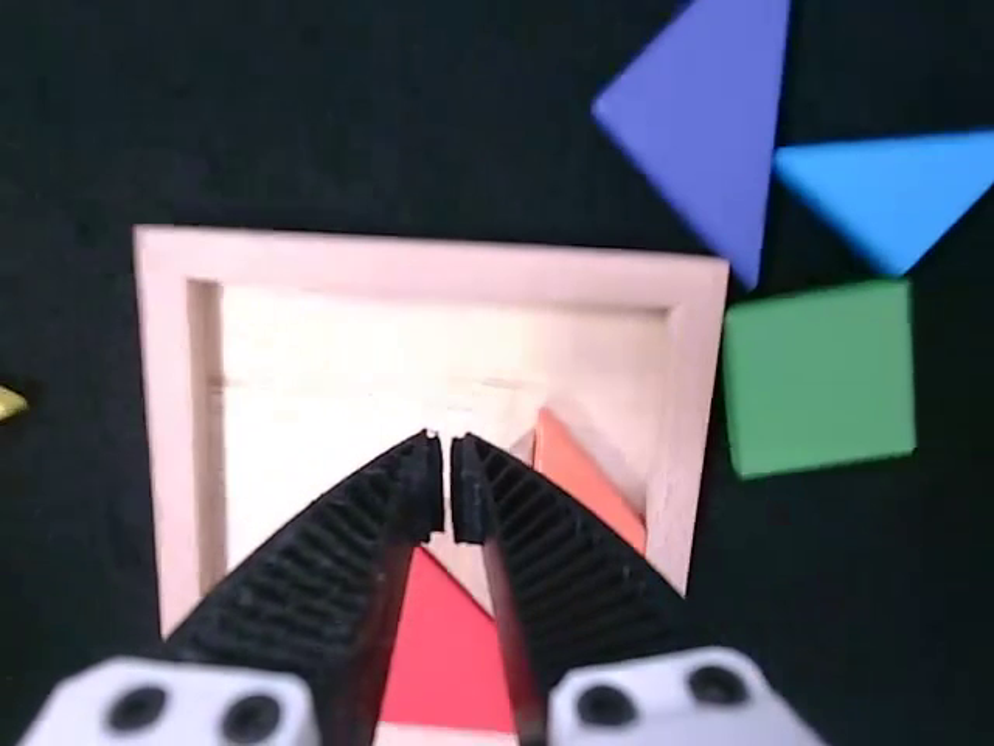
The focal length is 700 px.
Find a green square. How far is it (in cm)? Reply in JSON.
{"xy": [816, 373], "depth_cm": 14.8}
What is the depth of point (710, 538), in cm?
16.4
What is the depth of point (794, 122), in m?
0.142
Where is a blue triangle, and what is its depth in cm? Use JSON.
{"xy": [903, 188], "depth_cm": 13.9}
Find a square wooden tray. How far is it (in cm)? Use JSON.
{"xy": [434, 263], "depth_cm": 14.8}
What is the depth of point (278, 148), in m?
0.152
